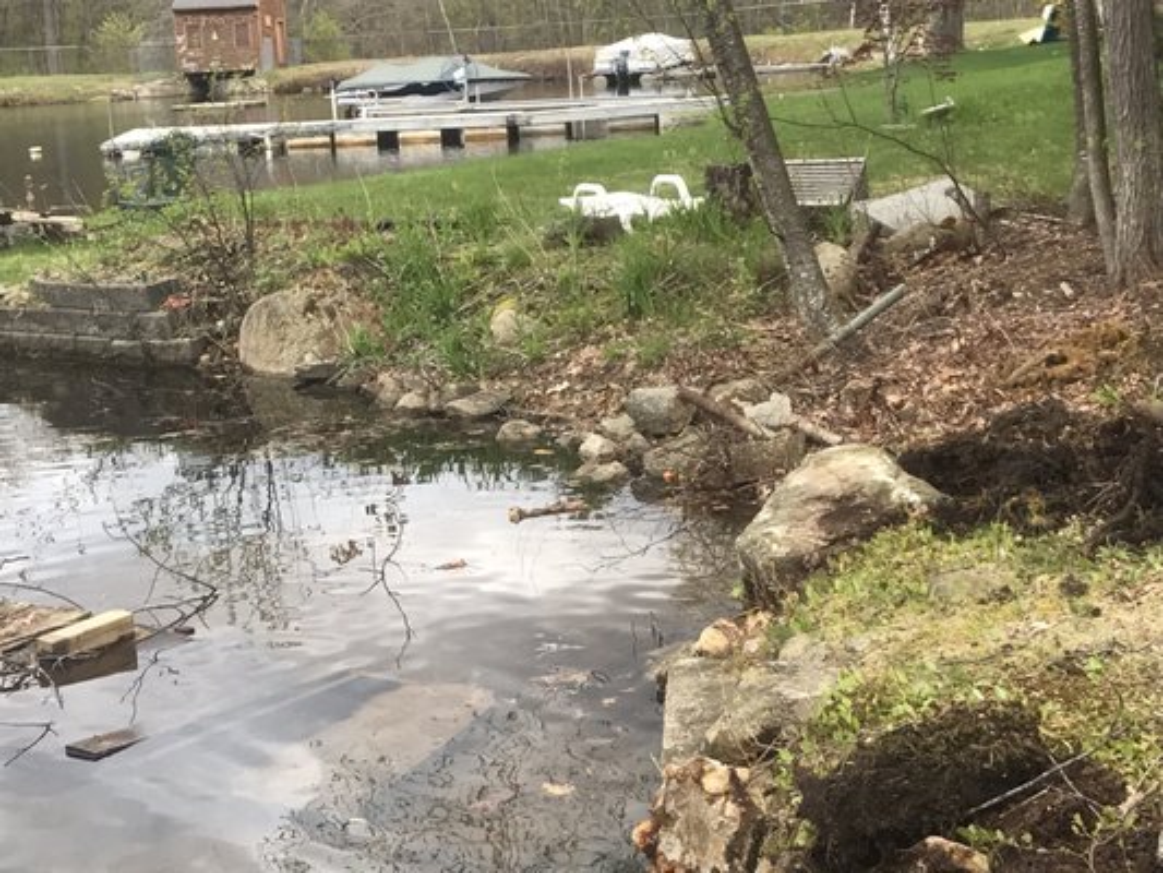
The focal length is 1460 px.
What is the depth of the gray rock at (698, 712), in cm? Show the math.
Endpoints: (695, 658), (695, 755)
Actual span ≈ 35.5 cm
Span in the image = 755 − 658 = 97 px
Distance = focal length × actual span ÷ span in the image = 1460 × 35.5 ÷ 97 = 534.3 cm
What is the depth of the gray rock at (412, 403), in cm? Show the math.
Endpoints: (394, 406), (431, 406)
Actual span ≈ 30.5 cm
Span in the image = 431 − 394 = 37 px
Distance = focal length × actual span ÷ span in the image = 1460 × 30.5 ÷ 37 = 1203.5 cm
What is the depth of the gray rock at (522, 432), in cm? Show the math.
Endpoints: (496, 432), (542, 432)
Actual span ≈ 34.3 cm
Span in the image = 542 − 496 = 46 px
Distance = focal length × actual span ÷ span in the image = 1460 × 34.3 ÷ 46 = 1088.7 cm
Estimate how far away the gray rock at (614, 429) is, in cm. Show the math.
Endpoints: (596, 431), (633, 422)
Actual span ≈ 26.9 cm
Span in the image = √((633 − 596)² + (431 − 422)²) = 38 px
Distance = focal length × actual span ÷ span in the image = 1460 × 26.9 ÷ 38 = 1033.5 cm
